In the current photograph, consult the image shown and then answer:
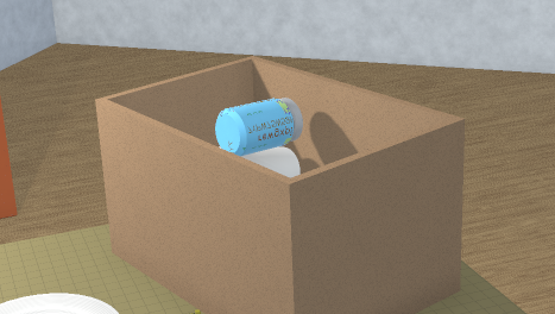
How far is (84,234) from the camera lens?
4.576 feet

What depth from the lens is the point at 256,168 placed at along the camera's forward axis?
102.7cm

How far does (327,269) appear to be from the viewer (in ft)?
3.466

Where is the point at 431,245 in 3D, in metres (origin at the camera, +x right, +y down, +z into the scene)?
(0.176, 0.101, 1.162)

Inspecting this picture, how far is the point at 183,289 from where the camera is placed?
121.3 cm

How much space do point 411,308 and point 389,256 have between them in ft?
0.292

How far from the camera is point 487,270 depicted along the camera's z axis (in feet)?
9.023

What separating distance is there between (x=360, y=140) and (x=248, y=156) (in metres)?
0.143

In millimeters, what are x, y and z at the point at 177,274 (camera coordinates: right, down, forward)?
(-122, 143, 1214)

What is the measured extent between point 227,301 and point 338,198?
199mm

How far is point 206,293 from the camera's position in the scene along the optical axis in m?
1.172

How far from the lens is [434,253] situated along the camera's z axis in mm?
1169

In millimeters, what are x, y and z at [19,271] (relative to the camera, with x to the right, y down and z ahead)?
(-341, 153, 1299)

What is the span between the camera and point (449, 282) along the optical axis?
1203 millimetres

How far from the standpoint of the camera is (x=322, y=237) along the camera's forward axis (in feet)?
3.407

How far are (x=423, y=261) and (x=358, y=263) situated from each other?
0.109 meters

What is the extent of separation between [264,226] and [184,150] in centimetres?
14.6
